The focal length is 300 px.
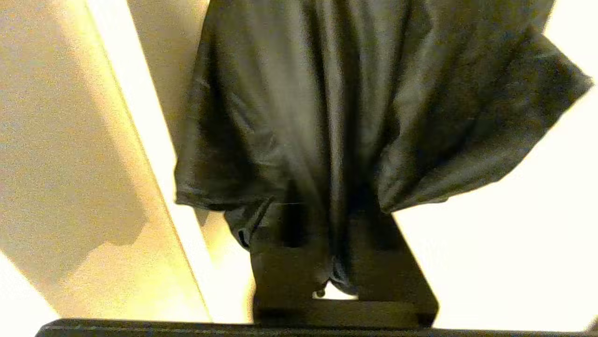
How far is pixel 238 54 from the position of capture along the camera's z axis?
4.94 inches

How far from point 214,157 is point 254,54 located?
47 mm

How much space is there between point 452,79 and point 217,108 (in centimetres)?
10.3

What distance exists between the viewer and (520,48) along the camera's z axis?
0.134 metres

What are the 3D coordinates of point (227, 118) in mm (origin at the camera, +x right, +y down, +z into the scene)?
(-32, -22, 135)

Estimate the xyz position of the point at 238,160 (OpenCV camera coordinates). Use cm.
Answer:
(-2.8, -0.4, 13.8)

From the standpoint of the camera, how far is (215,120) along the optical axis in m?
0.132

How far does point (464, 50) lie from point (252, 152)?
102 millimetres

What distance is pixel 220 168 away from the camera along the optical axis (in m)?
0.135

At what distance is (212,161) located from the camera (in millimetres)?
133

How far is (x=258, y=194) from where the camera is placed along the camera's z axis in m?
0.141

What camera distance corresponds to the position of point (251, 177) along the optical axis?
0.140 m

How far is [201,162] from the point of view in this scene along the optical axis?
0.131 m

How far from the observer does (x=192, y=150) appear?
129 mm

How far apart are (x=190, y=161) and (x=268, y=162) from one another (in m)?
0.034

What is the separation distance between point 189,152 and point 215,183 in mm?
17

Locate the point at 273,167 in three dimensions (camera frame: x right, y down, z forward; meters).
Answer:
(-0.012, -0.001, 0.138)
